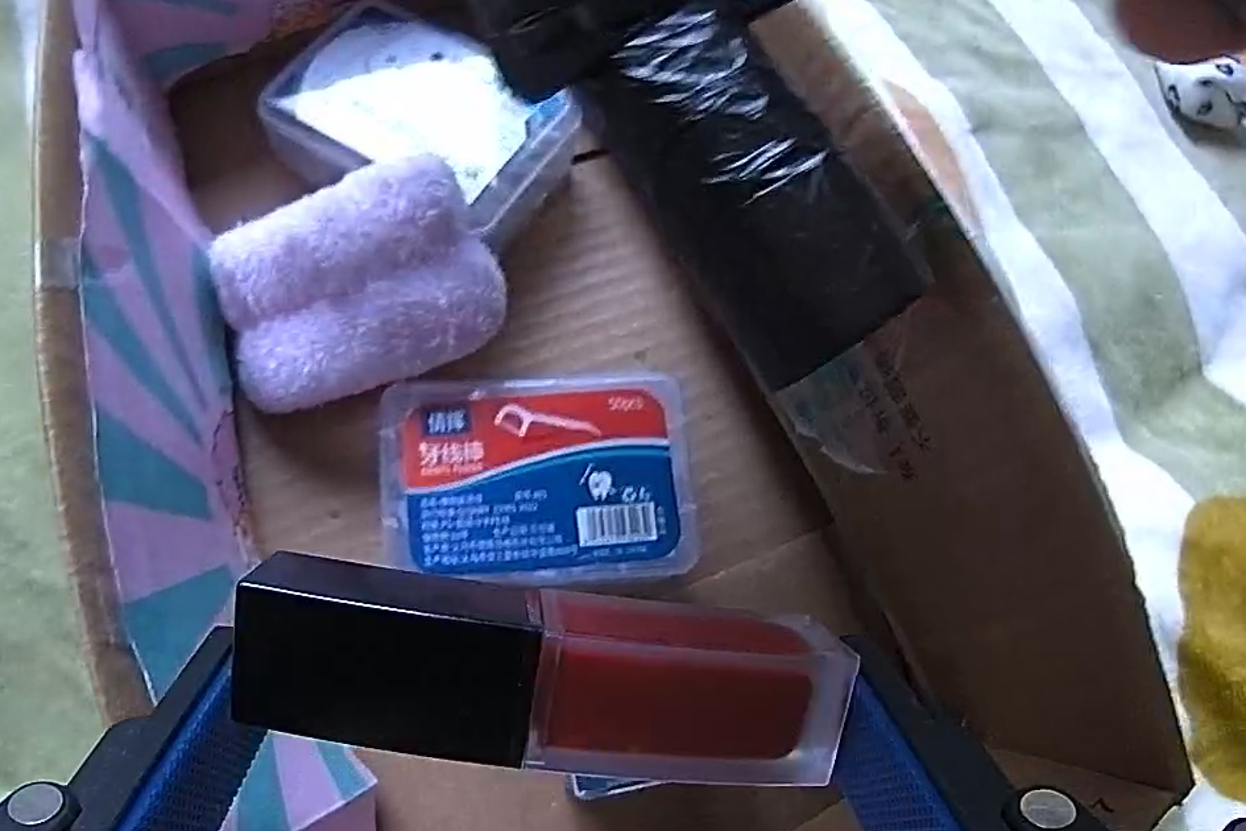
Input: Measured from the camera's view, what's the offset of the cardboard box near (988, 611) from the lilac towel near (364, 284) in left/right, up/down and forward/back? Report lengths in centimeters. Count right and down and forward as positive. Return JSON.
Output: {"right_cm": 15.5, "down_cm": 8.3, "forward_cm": -3.2}
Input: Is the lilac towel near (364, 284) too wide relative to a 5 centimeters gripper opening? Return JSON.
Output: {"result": true}
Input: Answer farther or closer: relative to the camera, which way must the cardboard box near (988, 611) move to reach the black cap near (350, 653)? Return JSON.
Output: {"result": "closer"}
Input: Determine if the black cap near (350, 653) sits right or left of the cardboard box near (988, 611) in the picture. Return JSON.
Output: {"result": "left"}
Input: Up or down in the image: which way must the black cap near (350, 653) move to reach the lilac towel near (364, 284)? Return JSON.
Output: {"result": "up"}
